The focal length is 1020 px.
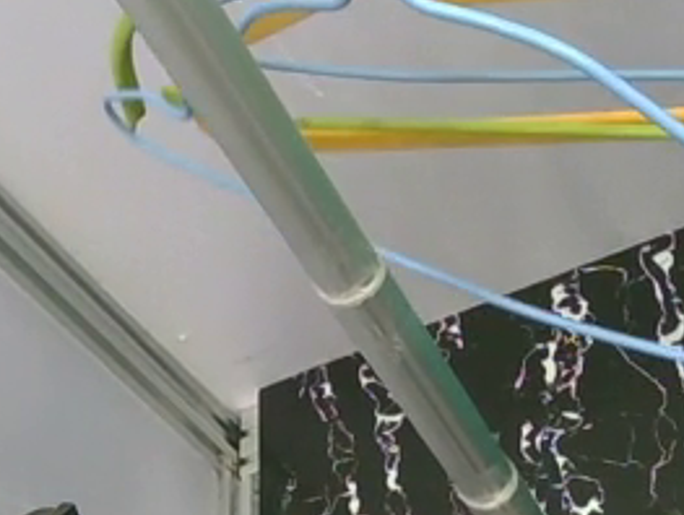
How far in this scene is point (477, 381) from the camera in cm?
75.8

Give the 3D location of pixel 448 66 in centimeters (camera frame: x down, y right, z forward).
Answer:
(-11.8, 6.8, 66.1)

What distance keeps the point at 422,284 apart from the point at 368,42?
0.708 feet

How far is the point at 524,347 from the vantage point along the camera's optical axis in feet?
2.485

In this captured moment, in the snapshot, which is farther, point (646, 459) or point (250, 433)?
point (250, 433)

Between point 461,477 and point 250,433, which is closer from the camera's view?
point 461,477

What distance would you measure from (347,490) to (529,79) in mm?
320

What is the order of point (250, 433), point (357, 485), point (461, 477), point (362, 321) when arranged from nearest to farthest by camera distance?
1. point (362, 321)
2. point (461, 477)
3. point (357, 485)
4. point (250, 433)

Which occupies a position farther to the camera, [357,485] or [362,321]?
[357,485]

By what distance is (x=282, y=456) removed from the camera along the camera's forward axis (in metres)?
0.801

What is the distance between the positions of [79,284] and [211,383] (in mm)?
162

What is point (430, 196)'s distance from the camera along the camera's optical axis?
734 mm

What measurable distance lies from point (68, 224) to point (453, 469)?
0.451 meters

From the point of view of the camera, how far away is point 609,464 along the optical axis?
0.656 meters

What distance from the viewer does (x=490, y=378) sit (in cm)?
75.4

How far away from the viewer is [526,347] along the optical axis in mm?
756

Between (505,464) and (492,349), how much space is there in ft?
1.339

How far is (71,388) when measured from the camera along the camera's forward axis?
2.383 ft

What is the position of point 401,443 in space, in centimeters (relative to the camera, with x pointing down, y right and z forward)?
(14.0, 4.5, 75.3)

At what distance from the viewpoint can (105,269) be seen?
765 millimetres

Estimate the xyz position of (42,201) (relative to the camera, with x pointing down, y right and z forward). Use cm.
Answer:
(-3.6, -20.5, 71.7)

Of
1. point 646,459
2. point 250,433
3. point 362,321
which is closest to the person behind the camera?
point 362,321

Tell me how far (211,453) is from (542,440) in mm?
301
